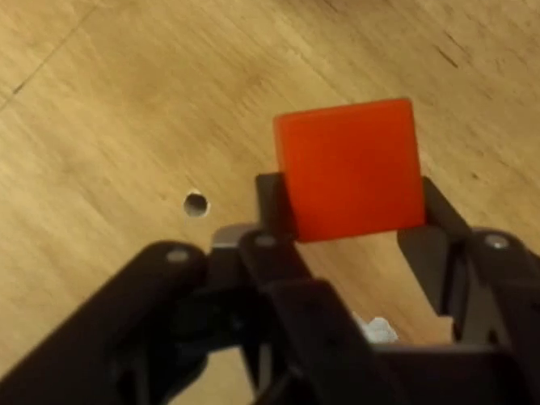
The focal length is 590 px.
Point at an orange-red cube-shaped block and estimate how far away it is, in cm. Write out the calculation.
Position in the image: (346, 145)
Edge pixels: (285, 179), (418, 161)
Apparent span = √((418 - 285)² + (179 - 161)²) = 134 px
Actual span ≈ 3.2 cm
Distance from the camera = focal length × actual span / apparent span = 590 × 3.2 / 134 = 14.1 cm
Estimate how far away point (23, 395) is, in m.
0.08
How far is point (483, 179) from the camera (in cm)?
23.0
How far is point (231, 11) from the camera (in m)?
0.22
